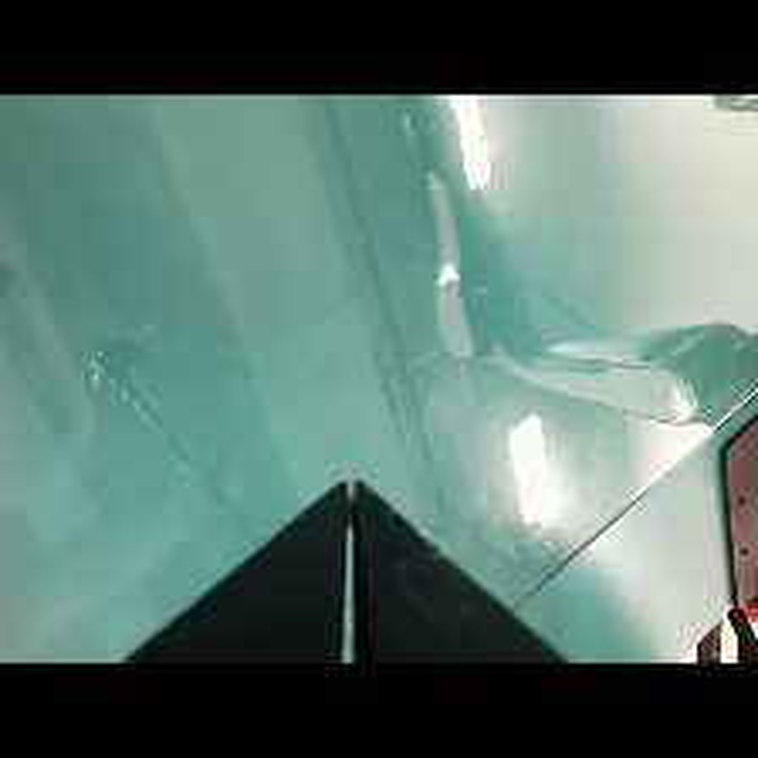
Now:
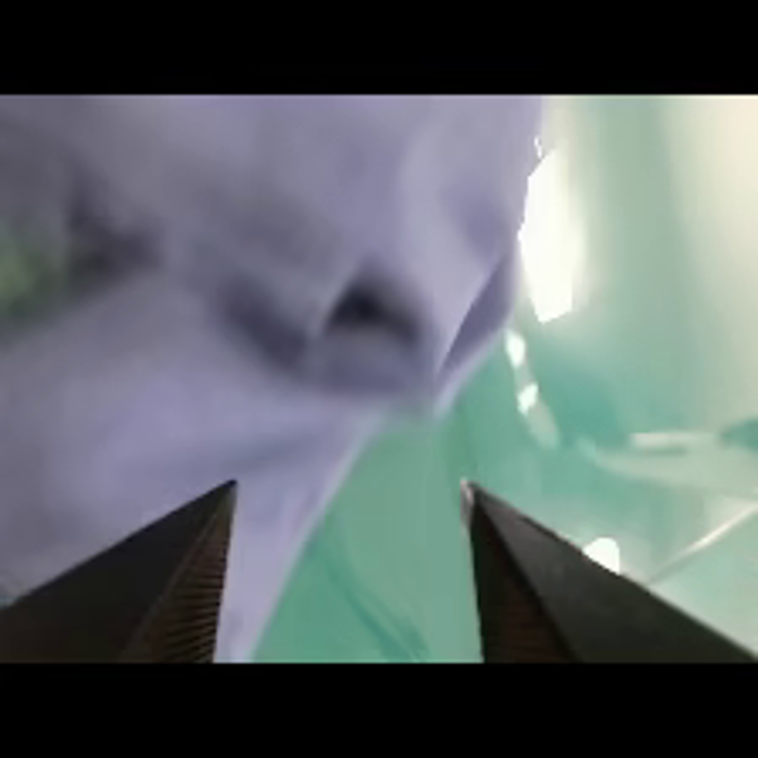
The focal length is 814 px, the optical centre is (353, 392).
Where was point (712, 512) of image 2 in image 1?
[632, 464]
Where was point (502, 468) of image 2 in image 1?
[395, 455]
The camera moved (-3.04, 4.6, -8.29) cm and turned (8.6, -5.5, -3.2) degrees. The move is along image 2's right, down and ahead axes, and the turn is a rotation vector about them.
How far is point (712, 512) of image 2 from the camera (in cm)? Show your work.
Same point in image 1: (632, 464)
Lens distortion: small
Corrected for the turn = (632, 464) rotated by (-8.6, 5.5, 3.2) degrees = (723, 614)
Disparity in y = 614 − 512 = 102 px
Pixels from centre = 614 − 392 = 222 px
Depth = (focal length × move down − pixels from centre × move ahead) ÷ disparity = (814 × 4.6 − 222 × (-8.29)) ÷ 102 = (3744.4 − (-1840.38)) ÷ 102 = 5584.78 ÷ 102 = 54.8 cm
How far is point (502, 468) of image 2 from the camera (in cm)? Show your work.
Same point in image 1: (395, 455)
Lens distortion: small
Corrected for the turn = (395, 455) rotated by (-8.6, 5.5, 3.2) degrees = (469, 586)
Disparity in y = 586 − 468 = 118 px
Pixels from centre = 586 − 392 = 194 px
Depth = (focal length × move down − pixels from centre × move ahead) ÷ disparity = (814 × 4.6 − 194 × (-8.29)) ÷ 118 = (3744.4 − (-1608.26)) ÷ 118 = 5352.66 ÷ 118 = 45.4 cm
